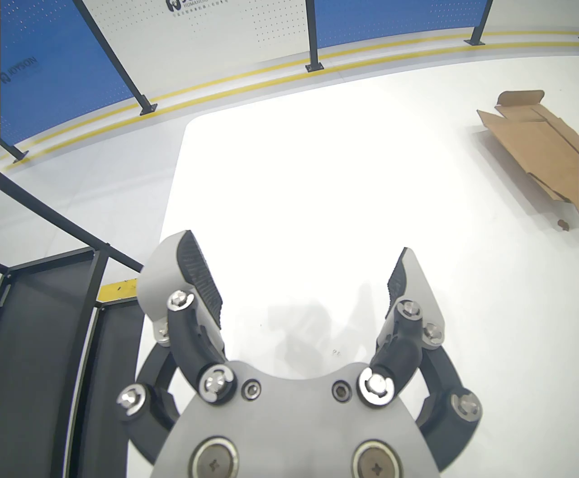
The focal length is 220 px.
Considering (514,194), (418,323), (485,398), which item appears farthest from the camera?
(514,194)

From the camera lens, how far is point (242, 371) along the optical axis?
0.207 feet

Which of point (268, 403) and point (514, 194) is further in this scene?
point (514, 194)

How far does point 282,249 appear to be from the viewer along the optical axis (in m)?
0.218

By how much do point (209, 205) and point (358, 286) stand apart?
195mm

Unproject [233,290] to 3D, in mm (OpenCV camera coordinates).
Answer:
(-57, 48, 201)

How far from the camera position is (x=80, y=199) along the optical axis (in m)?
1.349

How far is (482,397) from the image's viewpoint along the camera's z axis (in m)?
0.134

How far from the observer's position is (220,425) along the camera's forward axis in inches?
2.06

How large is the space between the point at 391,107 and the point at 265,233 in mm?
279

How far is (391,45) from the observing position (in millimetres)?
1797

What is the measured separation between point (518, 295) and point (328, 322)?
158 millimetres

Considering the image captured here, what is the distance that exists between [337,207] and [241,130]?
8.49 inches

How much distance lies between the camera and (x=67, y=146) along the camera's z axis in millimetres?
1760

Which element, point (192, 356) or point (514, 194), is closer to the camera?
point (192, 356)

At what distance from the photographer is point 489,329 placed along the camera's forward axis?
0.511 ft

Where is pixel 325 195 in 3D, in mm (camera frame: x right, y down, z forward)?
(34, -50, 248)

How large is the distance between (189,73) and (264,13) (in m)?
0.721

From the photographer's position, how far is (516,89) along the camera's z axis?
0.315 meters

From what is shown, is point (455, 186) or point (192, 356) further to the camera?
point (455, 186)

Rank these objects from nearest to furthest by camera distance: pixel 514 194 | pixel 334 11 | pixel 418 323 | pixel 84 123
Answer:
pixel 418 323, pixel 514 194, pixel 334 11, pixel 84 123

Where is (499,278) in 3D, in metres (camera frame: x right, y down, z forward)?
(0.174, 0.033, 0.174)

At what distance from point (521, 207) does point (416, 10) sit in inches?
93.09
